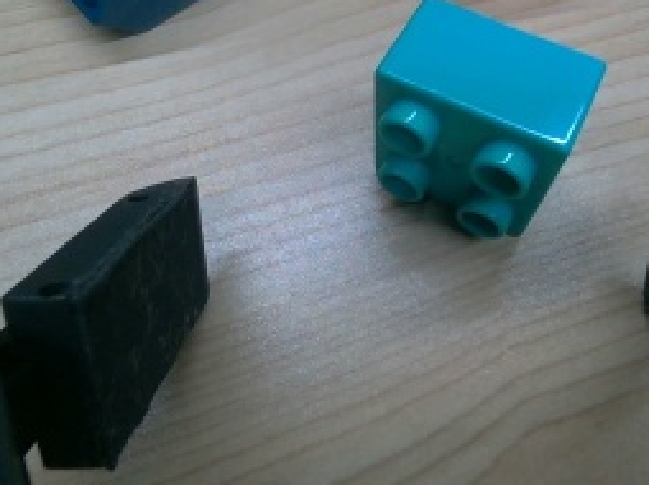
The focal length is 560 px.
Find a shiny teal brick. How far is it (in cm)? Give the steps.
Pixel: (486, 90)
Edges: (376, 78), (566, 159)
Span in pixels = sqrt((566 - 376)**2 + (159 - 78)**2) = 207 px
Actual span ~ 3.1 cm
Depth = focal length * actual span / span in pixels = 560 * 3.1 / 207 = 8.4 cm
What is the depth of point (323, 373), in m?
0.10
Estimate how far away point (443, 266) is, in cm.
10.5
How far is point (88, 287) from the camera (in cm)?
5.8
